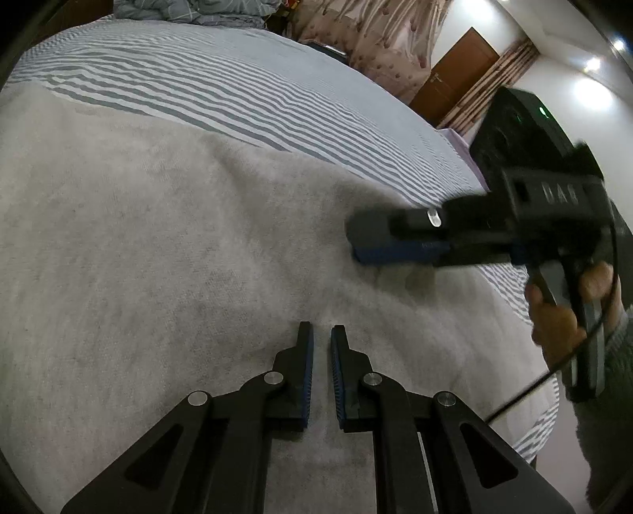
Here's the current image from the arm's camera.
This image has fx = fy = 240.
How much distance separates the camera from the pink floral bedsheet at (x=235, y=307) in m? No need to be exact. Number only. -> Not in the image.
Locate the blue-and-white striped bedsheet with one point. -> (x=237, y=87)
